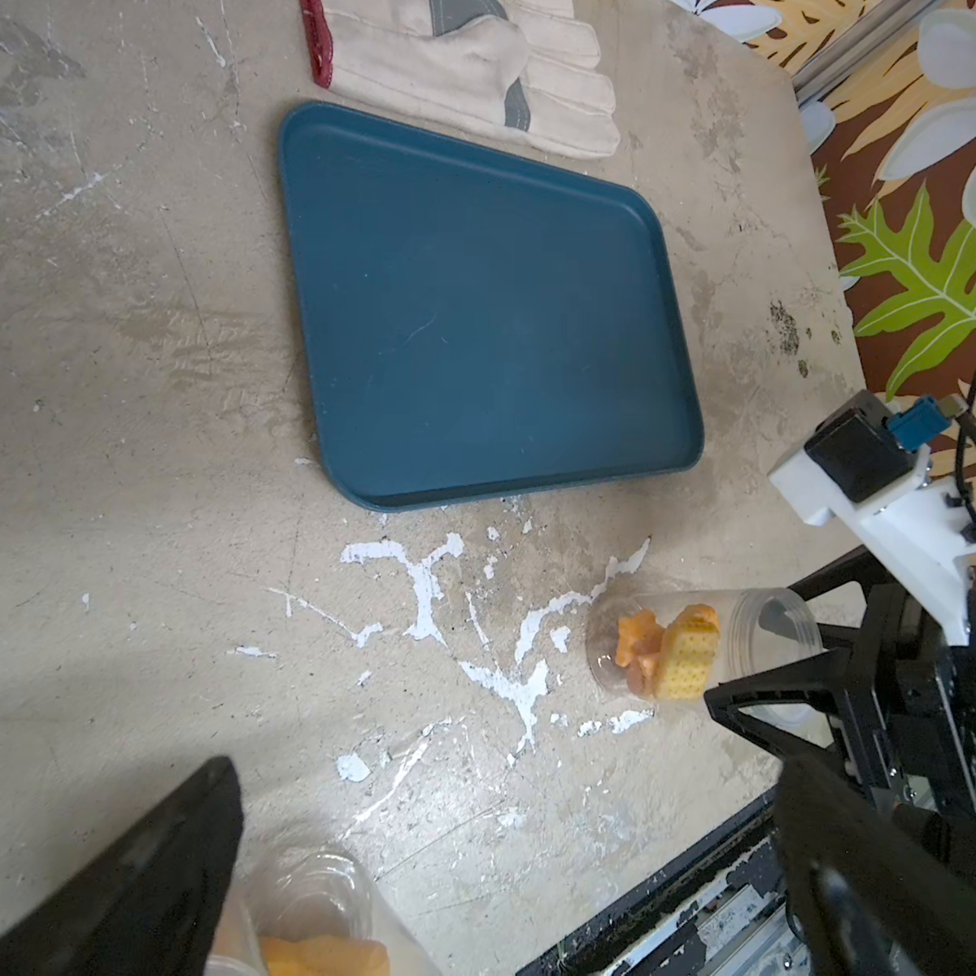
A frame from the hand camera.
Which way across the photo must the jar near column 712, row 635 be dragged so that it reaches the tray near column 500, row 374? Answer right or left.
left
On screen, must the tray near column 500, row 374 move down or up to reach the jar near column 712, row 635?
down
